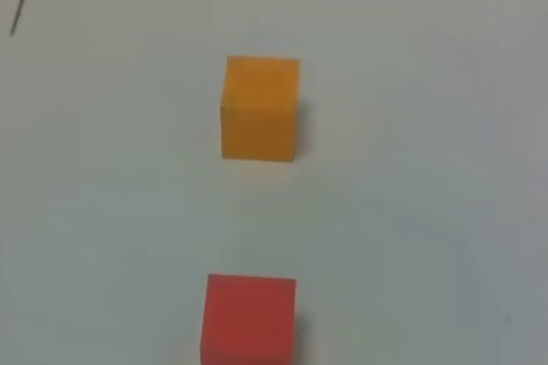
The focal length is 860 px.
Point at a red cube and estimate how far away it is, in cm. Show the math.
Pixel: (250, 309)
Edge pixels: (202, 332), (294, 338)
Apparent span = sqrt((294 - 202)^2 + (338 - 332)^2) = 92 px
Physical span ≈ 3.9 cm
Distance = focal length * physical span / apparent span = 860 * 3.9 / 92 = 36.5 cm
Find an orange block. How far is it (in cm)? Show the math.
Pixel: (259, 100)
Edge pixels: (256, 159), (262, 58)
Apparent span = sqrt((262 - 256)^2 + (159 - 58)^2) = 101 px
Physical span ≈ 5.4 cm
Distance = focal length * physical span / apparent span = 860 * 5.4 / 101 = 46.0 cm
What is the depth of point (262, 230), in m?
0.456
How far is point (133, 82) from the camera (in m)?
0.524
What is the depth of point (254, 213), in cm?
46.4
